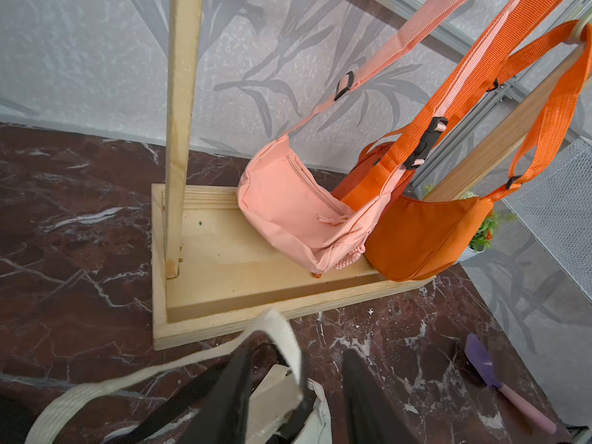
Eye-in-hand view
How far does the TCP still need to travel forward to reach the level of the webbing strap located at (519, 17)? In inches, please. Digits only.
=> 11
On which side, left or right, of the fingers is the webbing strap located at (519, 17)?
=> right
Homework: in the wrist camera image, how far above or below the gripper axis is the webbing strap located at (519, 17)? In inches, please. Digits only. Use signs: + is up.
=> 6
